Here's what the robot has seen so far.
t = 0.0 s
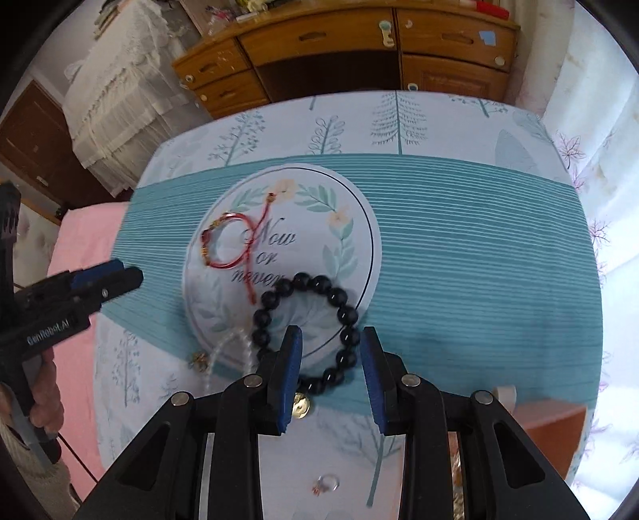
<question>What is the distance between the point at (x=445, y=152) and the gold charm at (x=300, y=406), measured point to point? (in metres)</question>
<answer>0.263 meters</answer>
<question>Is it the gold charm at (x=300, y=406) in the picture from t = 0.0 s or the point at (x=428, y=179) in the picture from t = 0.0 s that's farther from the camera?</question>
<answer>the point at (x=428, y=179) in the picture from t = 0.0 s</answer>
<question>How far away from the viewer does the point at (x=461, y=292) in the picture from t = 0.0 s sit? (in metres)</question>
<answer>0.165 meters</answer>
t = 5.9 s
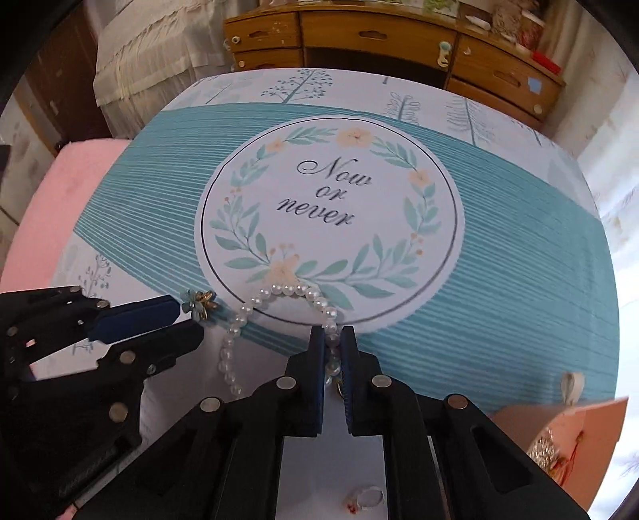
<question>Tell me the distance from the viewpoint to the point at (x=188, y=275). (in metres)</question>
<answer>0.146 meters</answer>
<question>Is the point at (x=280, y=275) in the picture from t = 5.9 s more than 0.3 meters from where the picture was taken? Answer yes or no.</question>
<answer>no</answer>
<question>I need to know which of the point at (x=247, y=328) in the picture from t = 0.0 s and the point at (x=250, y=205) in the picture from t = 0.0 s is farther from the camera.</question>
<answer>the point at (x=250, y=205) in the picture from t = 0.0 s</answer>
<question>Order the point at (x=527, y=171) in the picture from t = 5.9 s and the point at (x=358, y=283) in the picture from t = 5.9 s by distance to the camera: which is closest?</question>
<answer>the point at (x=358, y=283) in the picture from t = 5.9 s</answer>
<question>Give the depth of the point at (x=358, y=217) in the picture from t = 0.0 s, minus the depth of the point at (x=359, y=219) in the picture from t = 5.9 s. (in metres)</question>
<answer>0.048 meters</answer>
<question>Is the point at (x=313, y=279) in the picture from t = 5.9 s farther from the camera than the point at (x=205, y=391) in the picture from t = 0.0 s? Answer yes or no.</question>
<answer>no</answer>
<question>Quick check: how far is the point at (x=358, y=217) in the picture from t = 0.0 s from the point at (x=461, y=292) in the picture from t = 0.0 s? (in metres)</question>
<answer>0.104 meters</answer>
